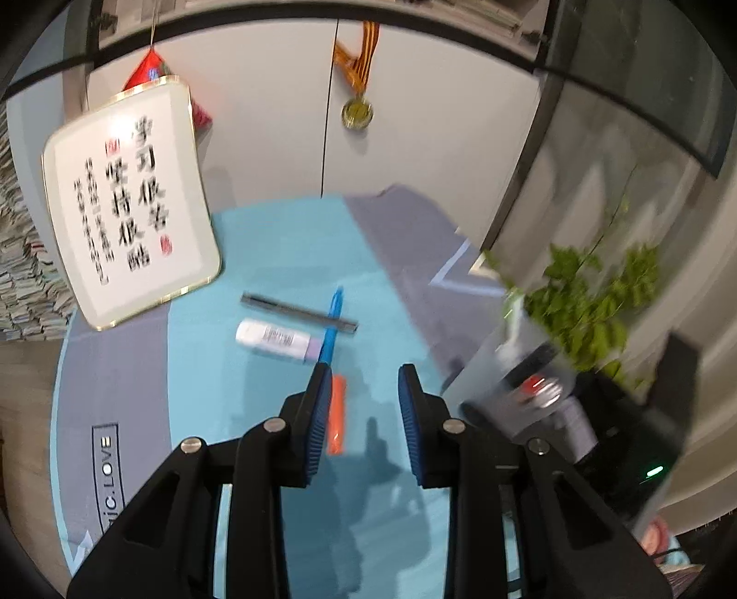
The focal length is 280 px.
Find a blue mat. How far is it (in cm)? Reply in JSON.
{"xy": [258, 258], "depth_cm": 31.7}
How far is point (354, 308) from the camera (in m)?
0.288
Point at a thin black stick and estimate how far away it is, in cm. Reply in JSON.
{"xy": [295, 311], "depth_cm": 26.8}
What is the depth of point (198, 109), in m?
0.342
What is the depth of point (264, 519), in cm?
4.3
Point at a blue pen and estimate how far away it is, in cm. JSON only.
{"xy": [329, 342], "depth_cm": 25.1}
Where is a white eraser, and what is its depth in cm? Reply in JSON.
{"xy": [274, 340], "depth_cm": 23.3}
